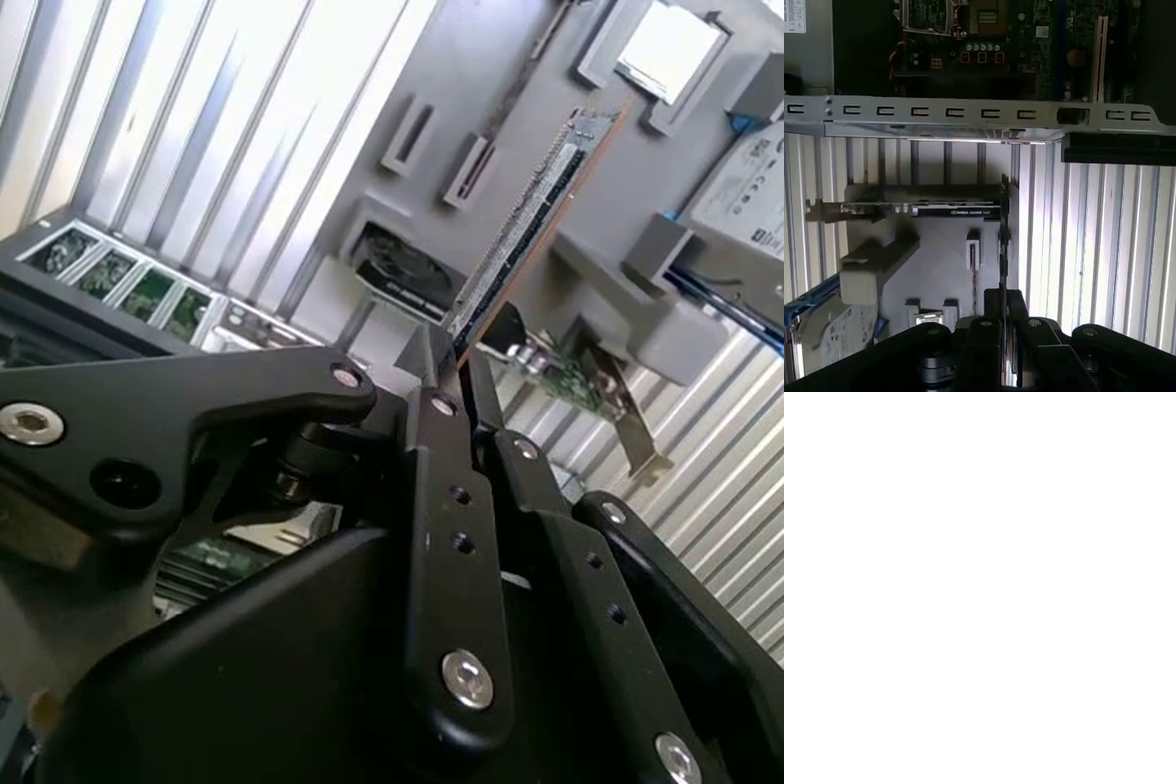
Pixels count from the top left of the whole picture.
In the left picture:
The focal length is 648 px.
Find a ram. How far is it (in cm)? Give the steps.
Position in the image: (531, 221)
Edge pixels: (453, 341), (596, 112)
Apparent span = √((596 - 453)² + (341 - 112)²) = 270 px
Physical span ≈ 5.8 cm
Distance = focal length · physical span / apparent span = 648 · 5.8 / 270 = 13.9 cm
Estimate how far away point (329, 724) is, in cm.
6.0
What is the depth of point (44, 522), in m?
0.06
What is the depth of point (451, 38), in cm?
31.1
